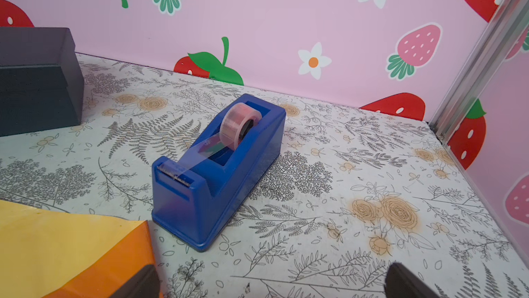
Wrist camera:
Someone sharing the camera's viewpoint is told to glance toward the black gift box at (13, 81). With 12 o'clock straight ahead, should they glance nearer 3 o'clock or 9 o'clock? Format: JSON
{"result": "9 o'clock"}
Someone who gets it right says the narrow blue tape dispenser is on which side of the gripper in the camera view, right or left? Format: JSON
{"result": "left"}
